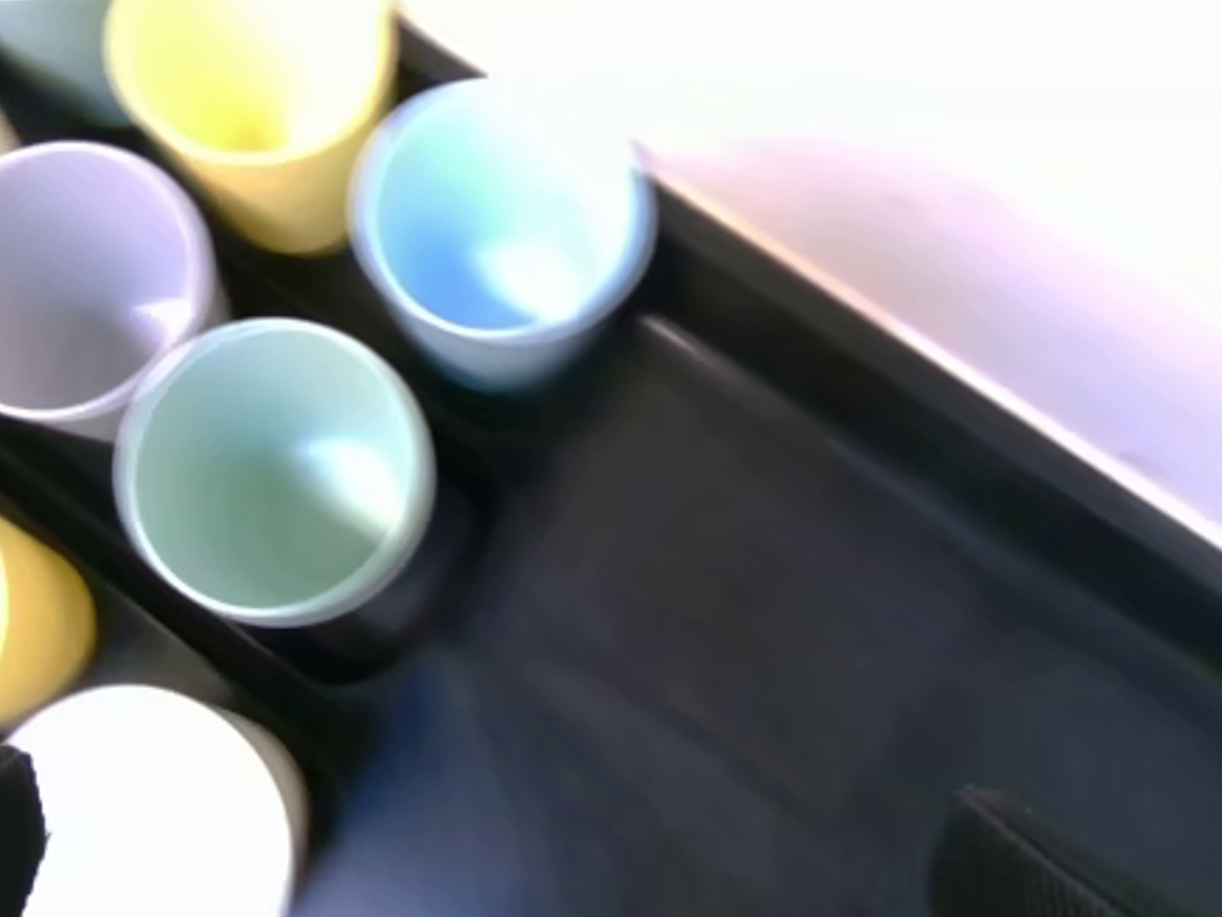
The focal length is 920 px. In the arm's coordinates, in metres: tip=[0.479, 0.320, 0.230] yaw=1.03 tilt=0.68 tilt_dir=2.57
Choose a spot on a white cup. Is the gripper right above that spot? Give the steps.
White cup: pixel (138, 823)
Where the gripper would land: (469, 721)
Gap right in the image ≈ -0.077 m
Gap up in the image ≈ -0.022 m
Image right, in the arm's axes = (cos(yaw), sin(yaw)) = (cos(1.03), sin(1.03)) = (0.515, 0.857)
Image up, in the arm's axes = (-sin(yaw), cos(yaw)) = (-0.857, 0.515)
Move = gap right * image right + gap up * image up = -0.077 * (0.515, 0.857) + (-0.022) * (-0.857, 0.515) = (-0.021, -0.077) m
New position = tip + move = (0.479, 0.320) + (-0.021, -0.077) = (0.458, 0.243) m
Length of the move = sqrt((-0.021)^2 + (-0.077)^2) = 0.080 m
Lined up (within 0.02 m)? 0.080 >= 0.02, so no
